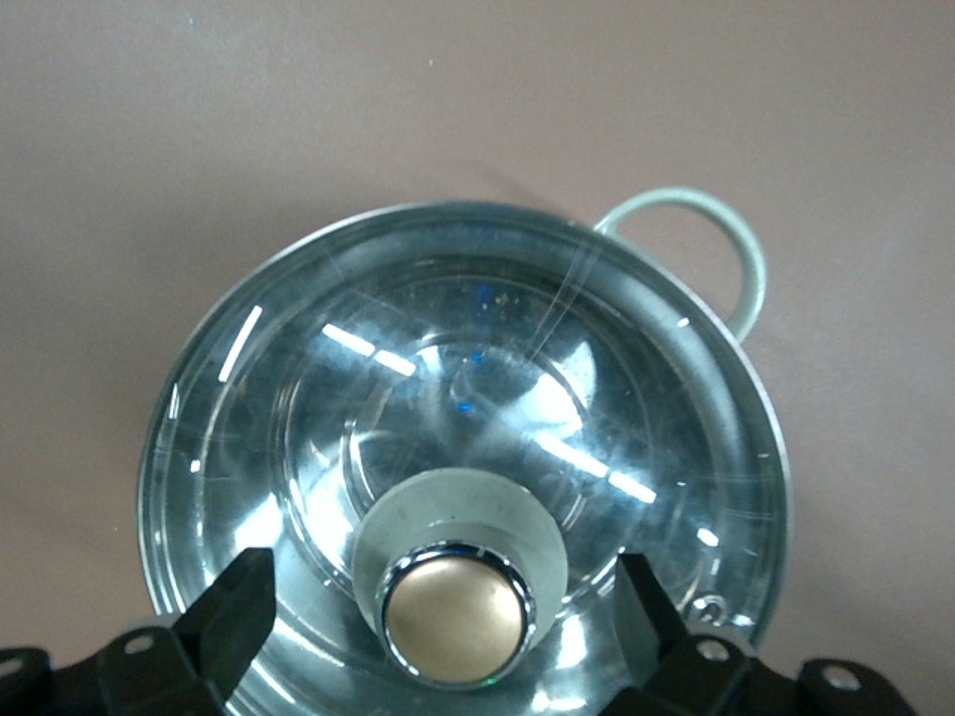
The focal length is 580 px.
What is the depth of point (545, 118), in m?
0.319
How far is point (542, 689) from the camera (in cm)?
24.7
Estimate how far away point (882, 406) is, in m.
0.338
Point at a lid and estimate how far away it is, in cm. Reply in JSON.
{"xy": [485, 339], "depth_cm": 28.9}
